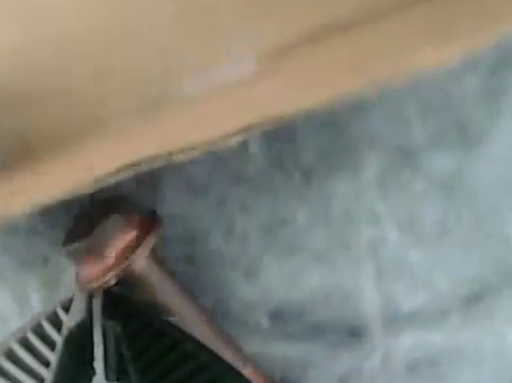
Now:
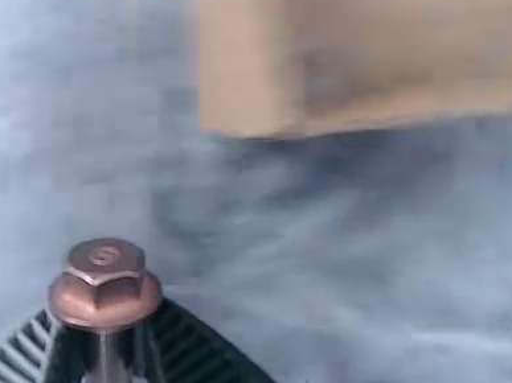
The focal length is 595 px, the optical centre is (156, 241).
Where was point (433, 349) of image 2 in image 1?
out of view
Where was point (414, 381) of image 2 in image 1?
out of view
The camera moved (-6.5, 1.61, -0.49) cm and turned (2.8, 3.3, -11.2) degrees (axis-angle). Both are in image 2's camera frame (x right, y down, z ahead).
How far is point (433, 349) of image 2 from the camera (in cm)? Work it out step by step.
Match in image 1: out of view, so can't triangulate
Depth by eye ≈ 13.2 cm
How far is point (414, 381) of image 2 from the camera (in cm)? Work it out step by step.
Match in image 1: out of view, so can't triangulate
Depth by eye ≈ 13.3 cm
